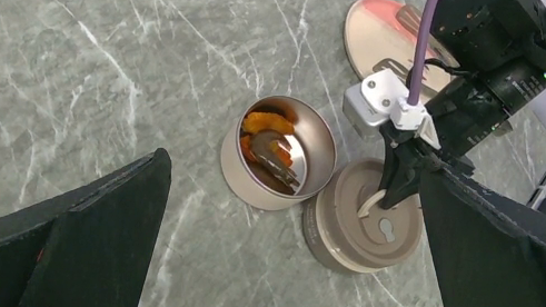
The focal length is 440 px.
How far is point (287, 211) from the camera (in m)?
0.494
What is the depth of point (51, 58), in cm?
43.7
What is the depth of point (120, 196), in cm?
11.2
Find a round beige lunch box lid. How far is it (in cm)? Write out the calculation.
Pixel: (348, 243)
Opposite edges: (326, 187), (402, 261)
Span in pixels = sqrt((402 - 326)**2 + (261 - 187)**2) = 106 px
Real span ~ 10.9 cm
Distance = focal length * real span / span in pixels = 440 * 10.9 / 106 = 45.2 cm
